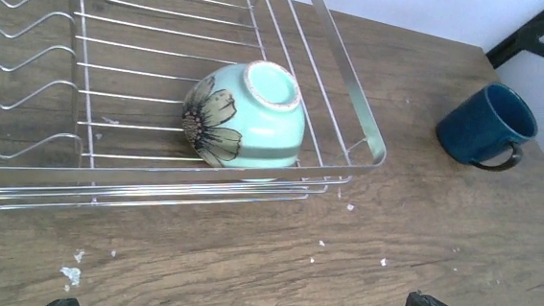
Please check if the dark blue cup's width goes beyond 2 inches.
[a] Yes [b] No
[a] Yes
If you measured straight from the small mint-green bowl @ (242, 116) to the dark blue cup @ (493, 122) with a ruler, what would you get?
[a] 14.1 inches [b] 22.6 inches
[a] 14.1 inches
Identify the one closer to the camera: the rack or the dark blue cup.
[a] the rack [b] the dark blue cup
[a] the rack
